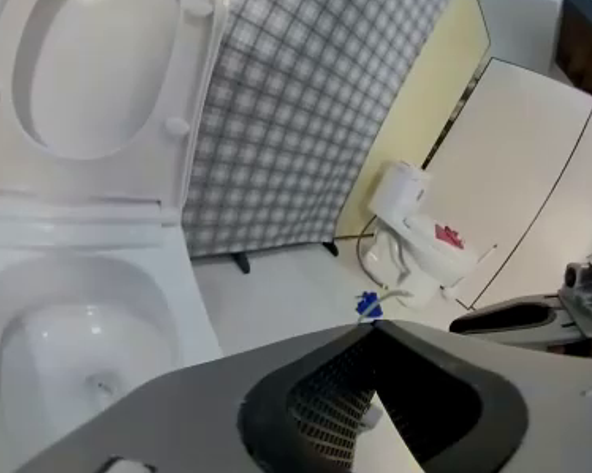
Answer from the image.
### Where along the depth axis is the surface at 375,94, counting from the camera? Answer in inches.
34.3in

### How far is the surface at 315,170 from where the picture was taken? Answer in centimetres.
98.9cm

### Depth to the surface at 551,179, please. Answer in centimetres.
96.9cm

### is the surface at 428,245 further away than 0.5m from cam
yes

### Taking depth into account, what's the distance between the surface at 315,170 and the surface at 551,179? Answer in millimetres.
1569mm

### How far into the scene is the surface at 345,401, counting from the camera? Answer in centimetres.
8.8cm

